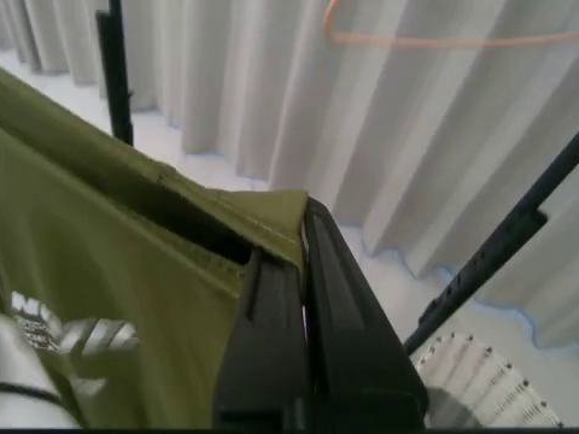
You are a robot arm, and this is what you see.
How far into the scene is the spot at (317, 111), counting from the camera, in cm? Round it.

126 centimetres.

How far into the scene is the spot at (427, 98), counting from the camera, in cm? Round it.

108 centimetres.

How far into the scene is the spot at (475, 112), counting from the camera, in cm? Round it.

103 centimetres.

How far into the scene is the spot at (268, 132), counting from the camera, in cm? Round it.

141 centimetres.

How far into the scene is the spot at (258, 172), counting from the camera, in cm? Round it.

154 centimetres.

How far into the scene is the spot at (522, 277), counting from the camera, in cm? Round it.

123 centimetres.

